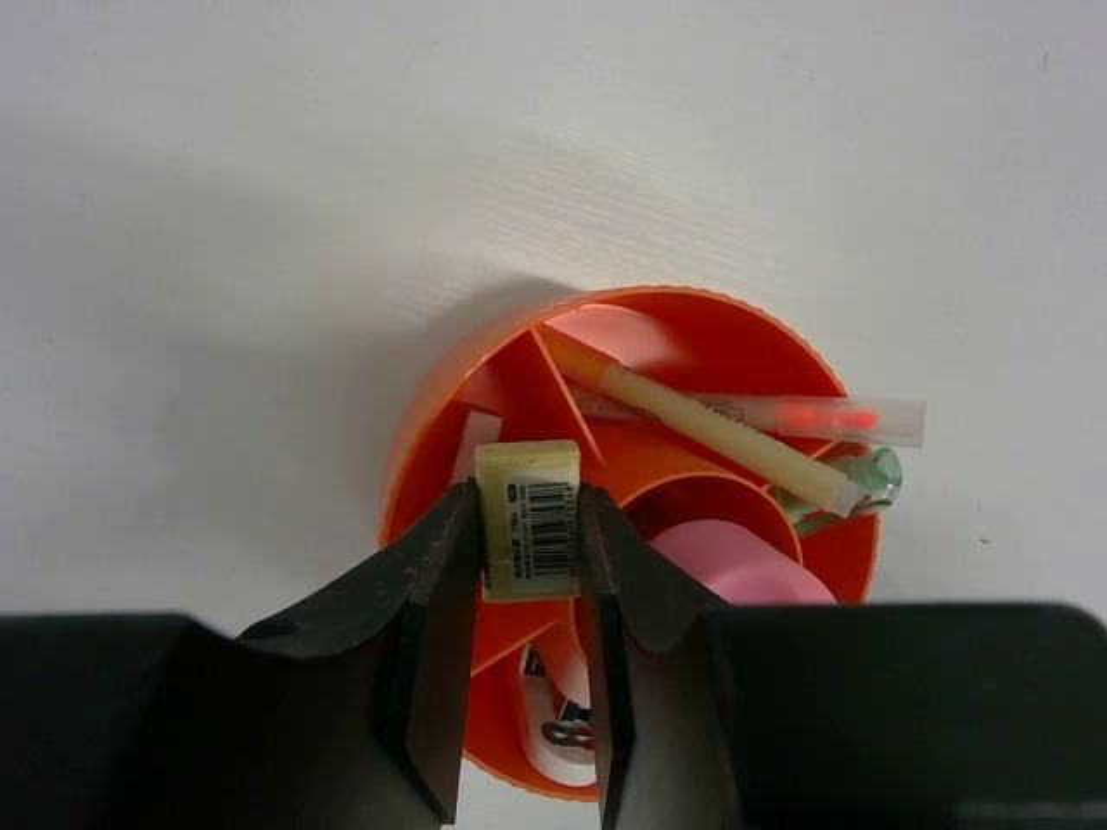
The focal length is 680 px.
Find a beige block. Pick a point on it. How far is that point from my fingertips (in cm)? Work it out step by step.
Where the fingertips would meet: pixel (529, 500), depth ≈ 14.9 cm
Beige block: pixel (528, 519), depth ≈ 14.7 cm
Forward = object depth - fingertip depth = 14.7 - 14.9 = -0.2 cm
Right of the fingertips ≈ 0.0 cm
Down from the fingertips ≈ 0.4 cm
Straight-line distance = √(forward² + right² + down²) = √((-0.2)² + 0.0² + 0.4²) = 0.4 cm
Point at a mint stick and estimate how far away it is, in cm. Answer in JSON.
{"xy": [862, 481], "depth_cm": 18.6}
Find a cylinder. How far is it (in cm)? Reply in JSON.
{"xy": [744, 571], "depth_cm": 13.8}
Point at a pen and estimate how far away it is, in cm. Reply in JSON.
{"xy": [779, 415], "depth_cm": 19.3}
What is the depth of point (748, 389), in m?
0.22
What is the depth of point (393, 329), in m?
0.25
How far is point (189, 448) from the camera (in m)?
0.24
